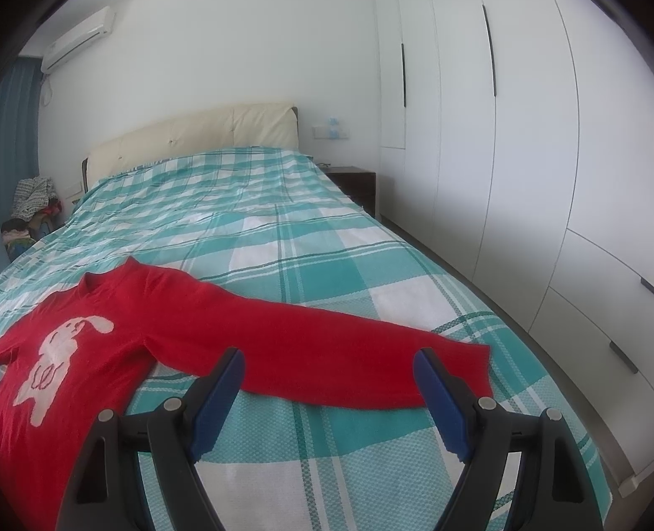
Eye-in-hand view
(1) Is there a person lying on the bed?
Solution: No, nobody is.
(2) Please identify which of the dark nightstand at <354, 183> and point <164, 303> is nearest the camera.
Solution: Point <164, 303>.
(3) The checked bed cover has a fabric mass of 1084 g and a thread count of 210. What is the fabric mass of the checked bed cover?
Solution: 1084 g
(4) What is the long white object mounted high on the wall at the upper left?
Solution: An air conditioner
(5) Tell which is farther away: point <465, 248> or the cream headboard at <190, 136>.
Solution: The cream headboard at <190, 136>.
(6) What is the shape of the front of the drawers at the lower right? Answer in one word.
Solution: Rectangular
